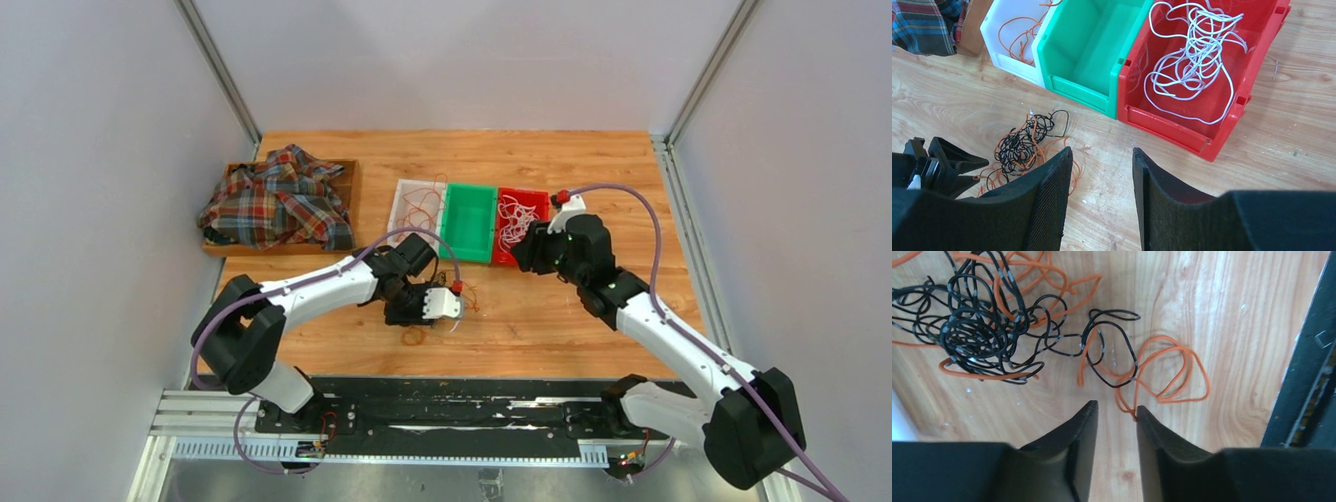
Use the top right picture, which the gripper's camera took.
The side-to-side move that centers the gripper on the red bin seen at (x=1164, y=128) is 6.3 centimeters to the right.
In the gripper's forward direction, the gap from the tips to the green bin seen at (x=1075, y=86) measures 14.5 centimeters.
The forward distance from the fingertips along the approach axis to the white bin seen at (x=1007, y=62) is 21.9 centimeters.
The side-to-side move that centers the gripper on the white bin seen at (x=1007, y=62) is 15.9 centimeters to the left.
